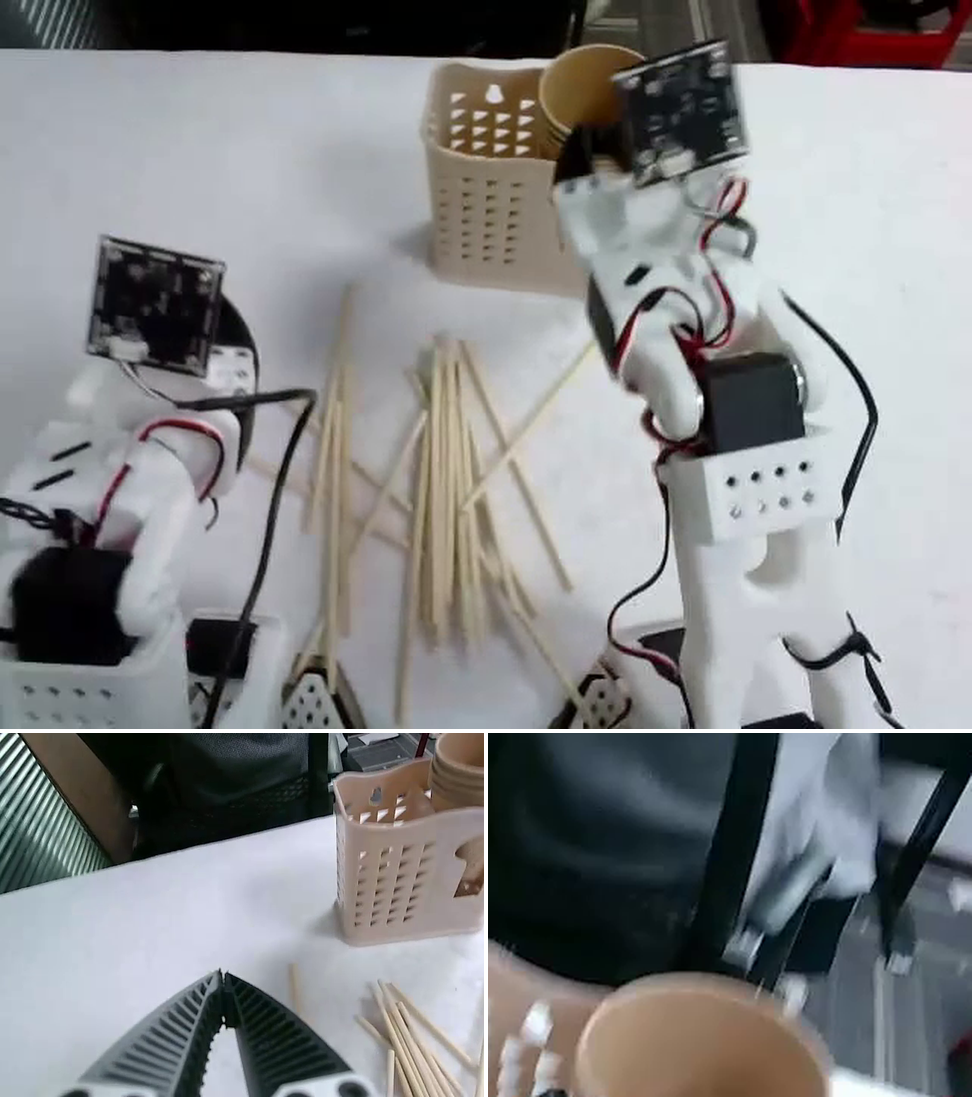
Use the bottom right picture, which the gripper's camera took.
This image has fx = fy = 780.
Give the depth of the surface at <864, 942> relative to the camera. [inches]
76.9 in
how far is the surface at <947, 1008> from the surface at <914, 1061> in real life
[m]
0.214 m
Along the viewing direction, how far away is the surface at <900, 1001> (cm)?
181.2 cm
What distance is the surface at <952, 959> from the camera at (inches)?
78.1 in
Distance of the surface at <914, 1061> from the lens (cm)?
167.0 cm
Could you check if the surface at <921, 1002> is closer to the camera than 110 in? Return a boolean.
True
